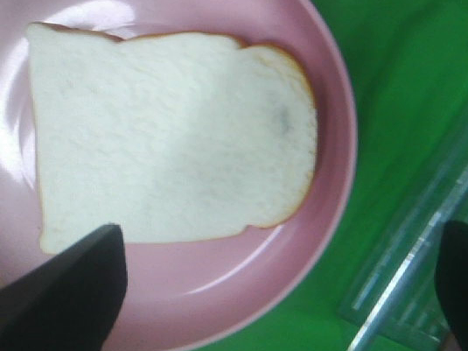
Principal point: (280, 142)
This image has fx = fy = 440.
### Assuming the axes x forward, y left, z up, what is the location of the bread slice in m relative to the camera?
(0.201, 0.048, 0.002)

